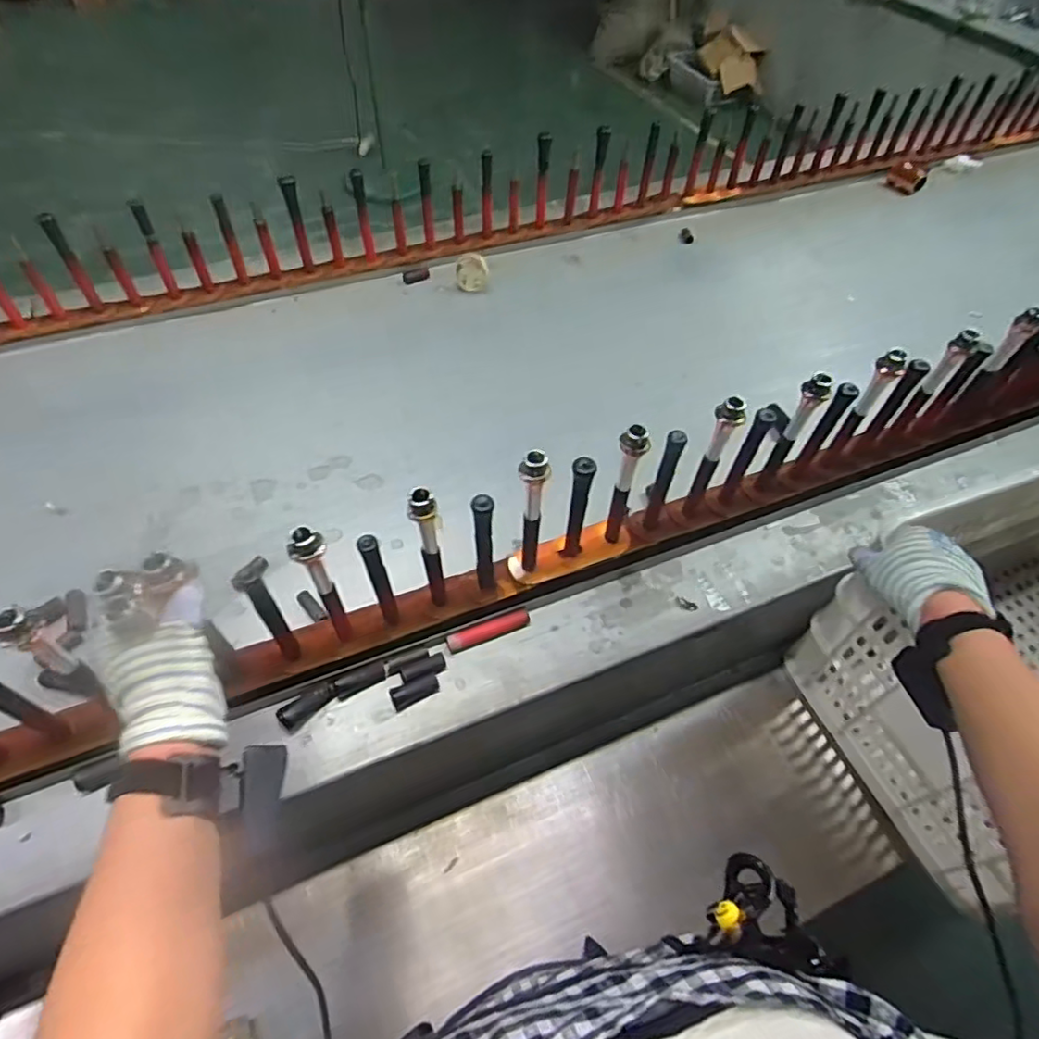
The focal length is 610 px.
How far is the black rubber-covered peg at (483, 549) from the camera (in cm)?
60.1
